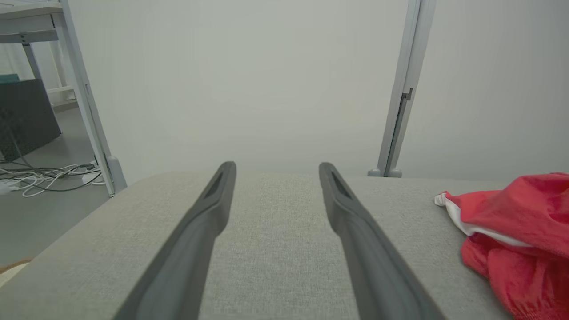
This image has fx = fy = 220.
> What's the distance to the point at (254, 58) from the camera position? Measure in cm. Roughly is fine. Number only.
62
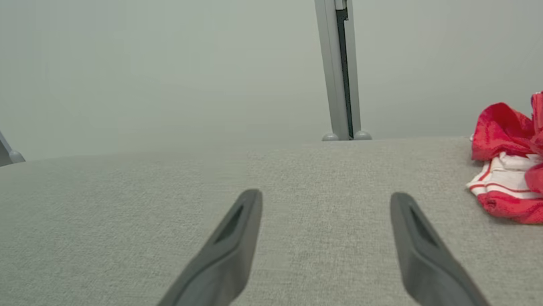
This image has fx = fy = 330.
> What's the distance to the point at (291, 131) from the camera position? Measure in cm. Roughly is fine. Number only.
74
